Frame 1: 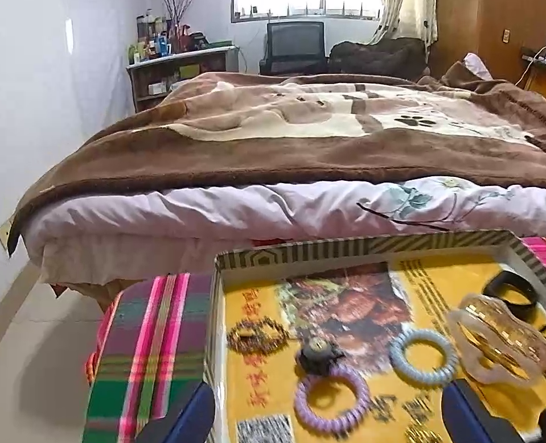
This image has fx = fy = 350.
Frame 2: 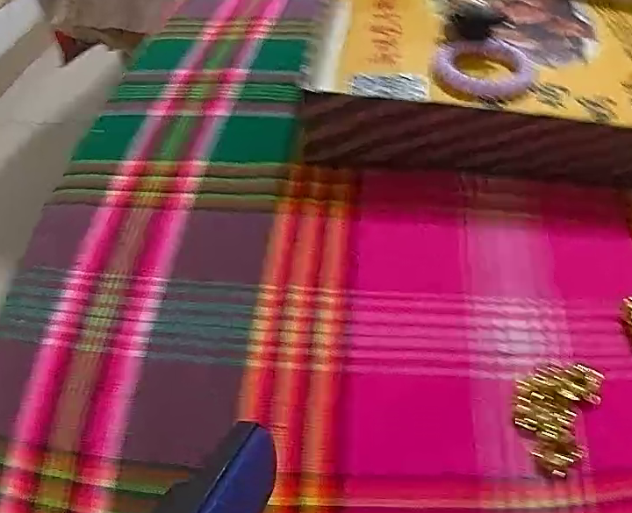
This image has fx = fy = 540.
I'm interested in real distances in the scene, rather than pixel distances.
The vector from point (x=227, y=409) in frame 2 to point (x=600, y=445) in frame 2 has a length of 11.2 cm.
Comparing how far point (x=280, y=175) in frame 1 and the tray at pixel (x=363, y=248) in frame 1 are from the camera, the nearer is the tray at pixel (x=363, y=248) in frame 1.
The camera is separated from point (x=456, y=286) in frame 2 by 18.0 cm.
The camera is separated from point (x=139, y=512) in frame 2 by 13.5 cm.
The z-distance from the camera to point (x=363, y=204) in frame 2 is 20.6 cm.
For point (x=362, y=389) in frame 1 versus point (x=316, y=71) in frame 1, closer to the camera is point (x=362, y=389) in frame 1.
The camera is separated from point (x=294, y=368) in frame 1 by 24.7 cm.
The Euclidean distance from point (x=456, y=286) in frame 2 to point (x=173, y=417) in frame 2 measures 10.3 cm.
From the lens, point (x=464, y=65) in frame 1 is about 168.9 cm away.
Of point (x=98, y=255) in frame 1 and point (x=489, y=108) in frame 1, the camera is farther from point (x=489, y=108) in frame 1.
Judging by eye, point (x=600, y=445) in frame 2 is 13.8 cm from the camera.
